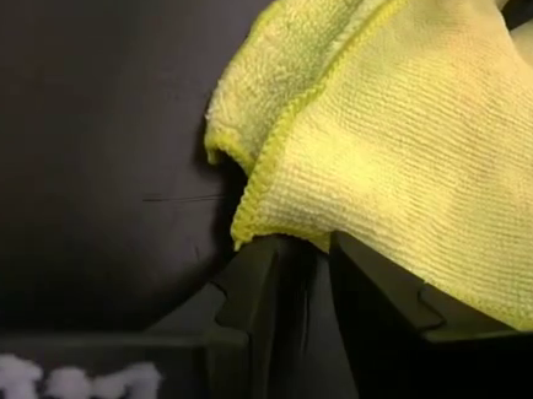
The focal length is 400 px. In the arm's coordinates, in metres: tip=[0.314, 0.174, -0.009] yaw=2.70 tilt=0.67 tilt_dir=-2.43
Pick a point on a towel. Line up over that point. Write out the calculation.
Towel: at (439, 134)
Spot straight below the gripper: (291, 249)
Error right in the image ≈ 0.050 m
Error up in the image ≈ 0.039 m
Image right, in the arm's axes = (cos(yaw), sin(yaw)) = (cos(2.70), sin(2.70)) = (-0.904, 0.427)
Image up, in the arm's axes = (-sin(yaw), cos(yaw)) = (-0.427, -0.904)
Move = error right · image right + error up · image up = 0.050 · (-0.904, 0.427) + 0.039 · (-0.427, -0.904) = (-0.062, -0.014) m
Goal = tip + move = (0.314, 0.174) + (-0.062, -0.014) = (0.252, 0.160) m
Distance to move = √((-0.062)² + (-0.014)²) = 0.064 m
Lined up already (within 0.02 m)? 0.064 ≥ 0.02, so no
